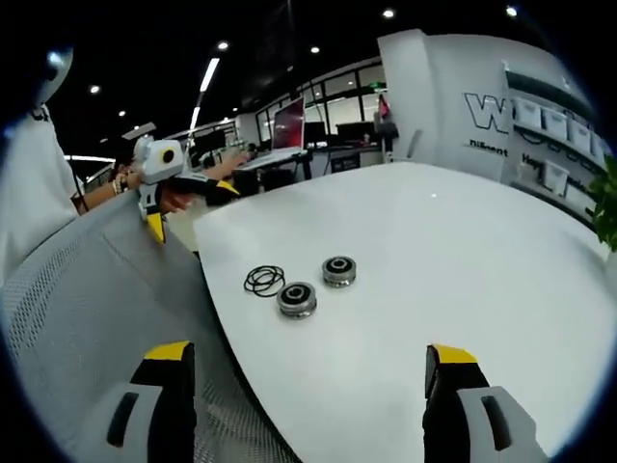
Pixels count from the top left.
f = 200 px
Input: More than 0.02 meters wide: is that true of one of the wheels? Reply YES or NO.
Output: YES.
